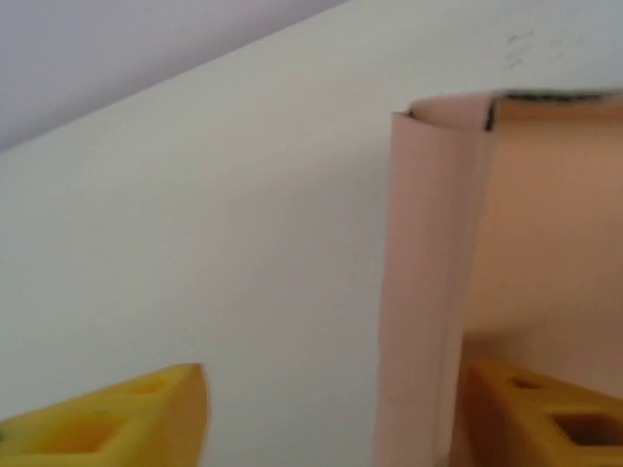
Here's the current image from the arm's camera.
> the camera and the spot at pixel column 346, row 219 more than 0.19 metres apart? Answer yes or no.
Yes.
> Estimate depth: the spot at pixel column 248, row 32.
Approx. 0.442 metres.
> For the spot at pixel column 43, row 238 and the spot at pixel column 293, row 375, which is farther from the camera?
The spot at pixel column 43, row 238.
